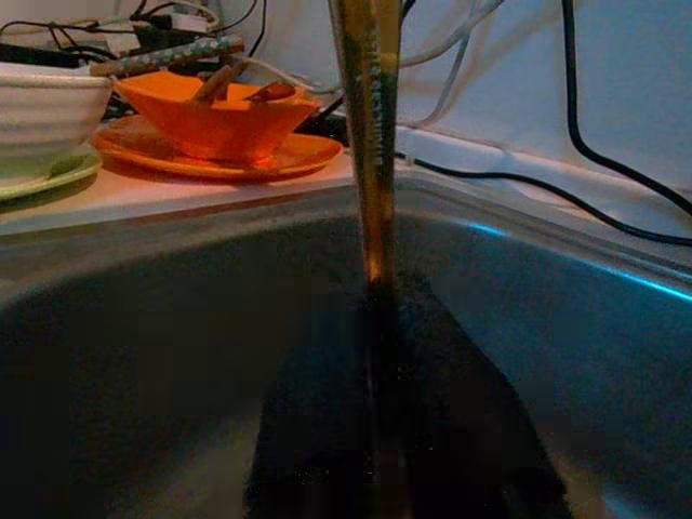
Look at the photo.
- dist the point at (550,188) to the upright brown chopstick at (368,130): 0.350 m
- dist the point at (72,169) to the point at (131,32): 0.462 m
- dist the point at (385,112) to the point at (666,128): 0.342 m
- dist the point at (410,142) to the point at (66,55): 0.414 m
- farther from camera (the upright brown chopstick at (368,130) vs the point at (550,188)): The point at (550,188)
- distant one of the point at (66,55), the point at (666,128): The point at (66,55)
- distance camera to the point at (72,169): 0.295 m
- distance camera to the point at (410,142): 0.478 m
